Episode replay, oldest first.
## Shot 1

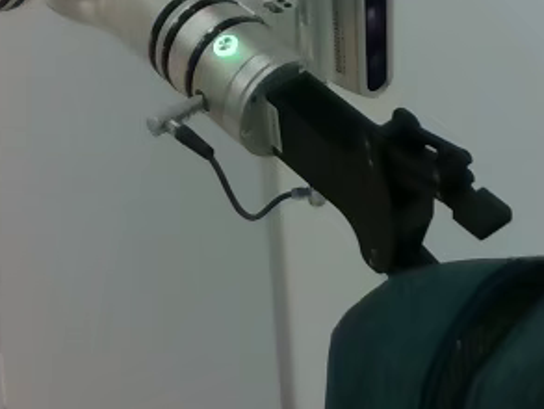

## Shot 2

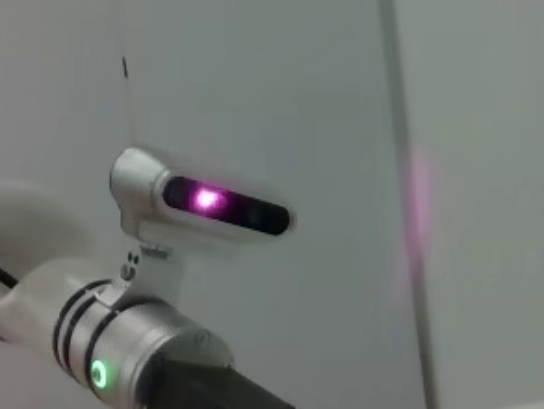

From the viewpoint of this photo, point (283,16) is 1.59 metres away.
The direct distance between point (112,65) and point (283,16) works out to 0.25 metres.
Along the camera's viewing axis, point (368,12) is 1.60 metres out.
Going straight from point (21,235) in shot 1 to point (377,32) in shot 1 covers 0.94 metres.
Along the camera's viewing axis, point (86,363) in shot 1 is 1.51 metres out.
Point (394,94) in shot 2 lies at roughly 1.60 metres from the camera.
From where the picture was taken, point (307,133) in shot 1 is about 0.57 metres away.
